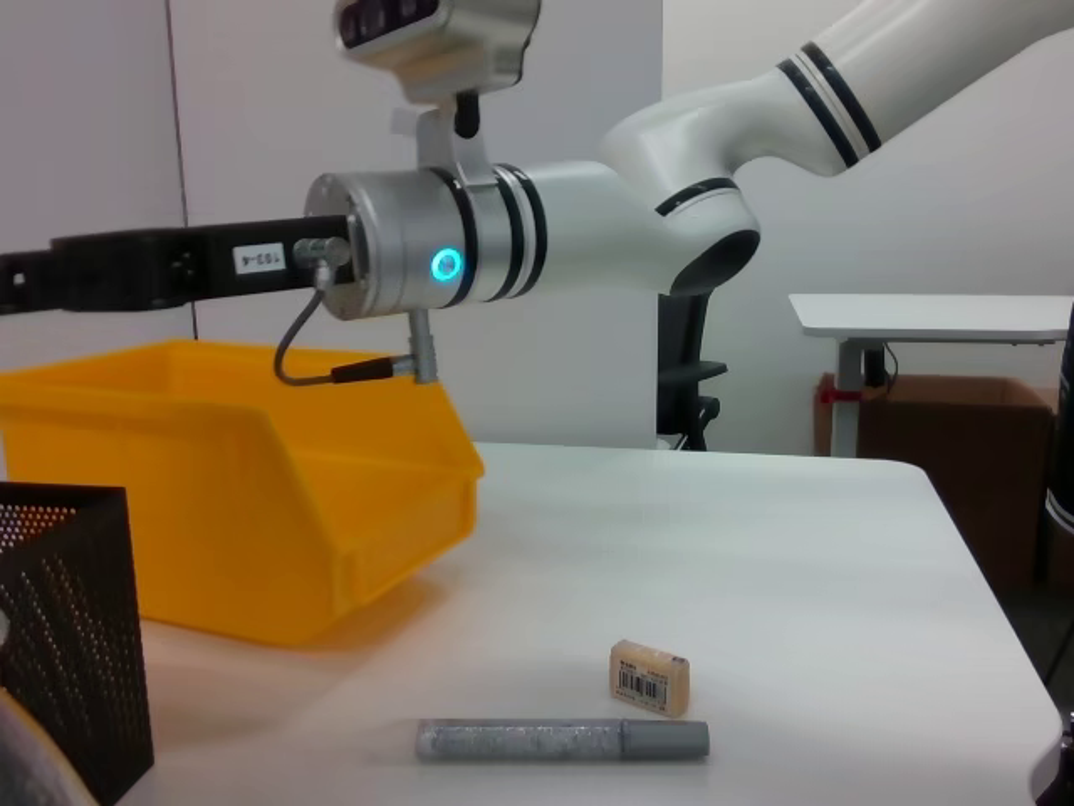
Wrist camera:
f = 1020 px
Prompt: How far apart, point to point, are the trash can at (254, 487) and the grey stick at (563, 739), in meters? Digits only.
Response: 0.176

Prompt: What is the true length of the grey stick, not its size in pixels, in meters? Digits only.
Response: 0.110

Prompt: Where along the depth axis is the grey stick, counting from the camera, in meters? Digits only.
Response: 0.385

